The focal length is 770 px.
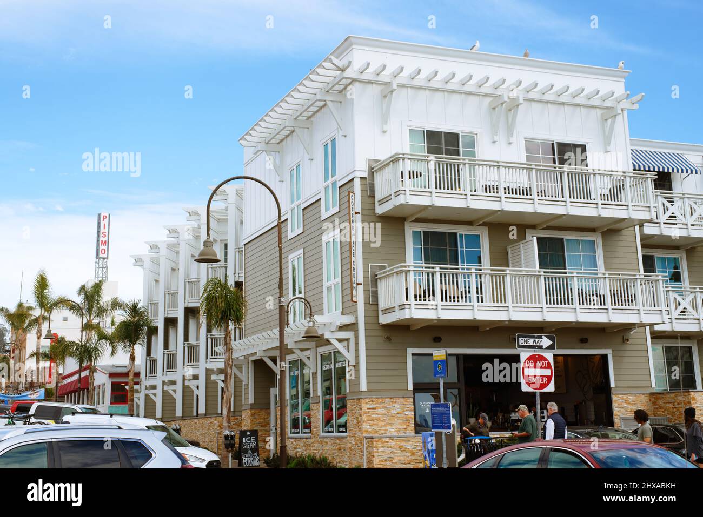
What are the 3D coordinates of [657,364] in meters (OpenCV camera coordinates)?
(10.94, 3.80, 27.42)

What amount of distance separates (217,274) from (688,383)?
78.4 feet

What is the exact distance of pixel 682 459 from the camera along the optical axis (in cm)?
745

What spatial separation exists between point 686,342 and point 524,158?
9.37 m

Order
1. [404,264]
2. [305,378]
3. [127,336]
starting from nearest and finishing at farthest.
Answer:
1. [404,264]
2. [305,378]
3. [127,336]

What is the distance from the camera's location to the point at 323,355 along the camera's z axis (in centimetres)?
2477

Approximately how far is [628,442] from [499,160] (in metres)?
16.8

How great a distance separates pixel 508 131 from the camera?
25203mm

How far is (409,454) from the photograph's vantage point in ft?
70.4

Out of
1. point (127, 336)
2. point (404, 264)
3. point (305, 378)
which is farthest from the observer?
point (127, 336)

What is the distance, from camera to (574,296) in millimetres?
23109

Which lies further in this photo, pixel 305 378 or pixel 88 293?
pixel 88 293

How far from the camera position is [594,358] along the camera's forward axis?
2481 cm

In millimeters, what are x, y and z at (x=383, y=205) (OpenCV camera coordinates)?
(936, -1585, 22734)

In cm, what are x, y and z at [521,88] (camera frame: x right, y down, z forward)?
(558, -557, 2520)

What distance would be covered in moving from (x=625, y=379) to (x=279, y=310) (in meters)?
11.7

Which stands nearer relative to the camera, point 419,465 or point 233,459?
point 419,465

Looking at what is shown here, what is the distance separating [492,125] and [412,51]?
3.54 m

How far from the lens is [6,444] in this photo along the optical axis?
24.5ft

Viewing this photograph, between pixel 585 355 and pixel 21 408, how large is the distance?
27.6 m

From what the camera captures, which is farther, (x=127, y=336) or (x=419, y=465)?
(x=127, y=336)

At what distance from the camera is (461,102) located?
81.9 ft
